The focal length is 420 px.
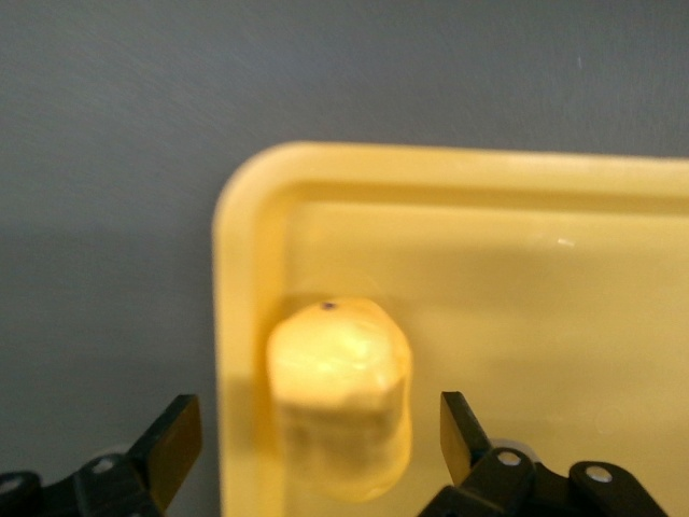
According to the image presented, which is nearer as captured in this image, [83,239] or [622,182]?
[622,182]

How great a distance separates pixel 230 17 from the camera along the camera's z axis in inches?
6.88

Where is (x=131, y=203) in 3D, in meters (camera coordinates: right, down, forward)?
(-0.098, -0.027, 0.188)

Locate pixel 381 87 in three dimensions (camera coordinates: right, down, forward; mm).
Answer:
(15, -77, 182)

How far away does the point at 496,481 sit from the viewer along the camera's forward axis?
0.318ft

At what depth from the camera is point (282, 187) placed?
0.544 feet

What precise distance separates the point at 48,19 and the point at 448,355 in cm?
22.6

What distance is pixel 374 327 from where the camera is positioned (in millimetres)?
166

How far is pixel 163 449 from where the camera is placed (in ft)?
0.399

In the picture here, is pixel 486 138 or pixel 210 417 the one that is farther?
pixel 210 417

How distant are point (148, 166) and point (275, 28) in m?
0.082

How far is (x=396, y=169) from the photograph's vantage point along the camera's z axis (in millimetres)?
167

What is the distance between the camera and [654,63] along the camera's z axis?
0.182 m

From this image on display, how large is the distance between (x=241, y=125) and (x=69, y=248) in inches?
3.87

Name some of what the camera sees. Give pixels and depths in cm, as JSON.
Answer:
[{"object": "small yellow-tan bumpy potato", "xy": [340, 393], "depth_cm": 15.8}]

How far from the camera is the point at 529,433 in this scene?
20.4 centimetres

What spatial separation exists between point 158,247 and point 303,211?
71 mm

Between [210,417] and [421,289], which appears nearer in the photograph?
[421,289]
